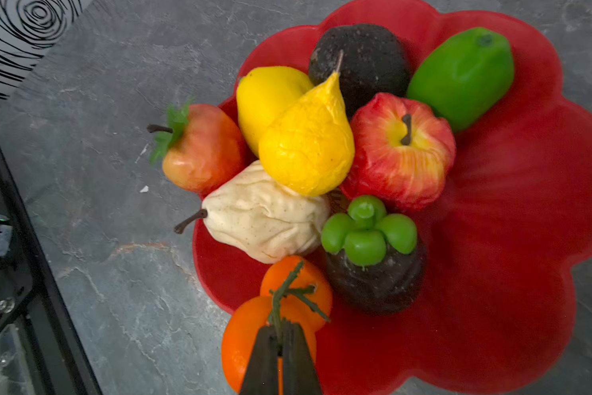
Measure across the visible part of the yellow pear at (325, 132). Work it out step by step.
Real size ~ 4.1 cm
Opposite edges: (295, 103), (353, 159)
Apparent size = sqrt((353 - 295)**2 + (159 - 103)**2) = 81 px
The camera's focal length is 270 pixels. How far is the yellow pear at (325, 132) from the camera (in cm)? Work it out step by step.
Distance = focal length * real size / apparent size = 270 * 4.1 / 81 = 13.7 cm
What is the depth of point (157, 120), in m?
0.318
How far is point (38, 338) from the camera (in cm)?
27.3
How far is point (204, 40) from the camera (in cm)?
33.5
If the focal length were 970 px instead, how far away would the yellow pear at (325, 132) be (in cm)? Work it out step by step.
Distance = focal length * real size / apparent size = 970 * 4.1 / 81 = 49.1 cm
